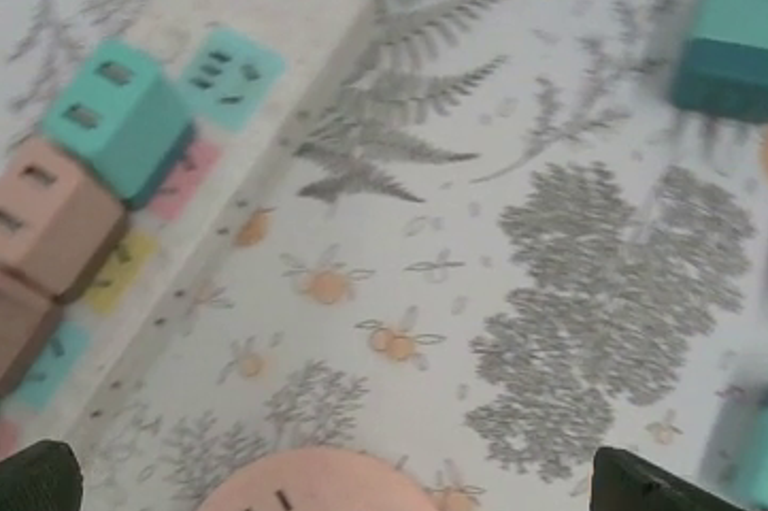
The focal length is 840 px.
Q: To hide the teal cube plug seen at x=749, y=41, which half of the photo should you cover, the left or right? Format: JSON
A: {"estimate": "right"}
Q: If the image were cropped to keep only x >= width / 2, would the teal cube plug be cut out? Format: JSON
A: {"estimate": "no"}
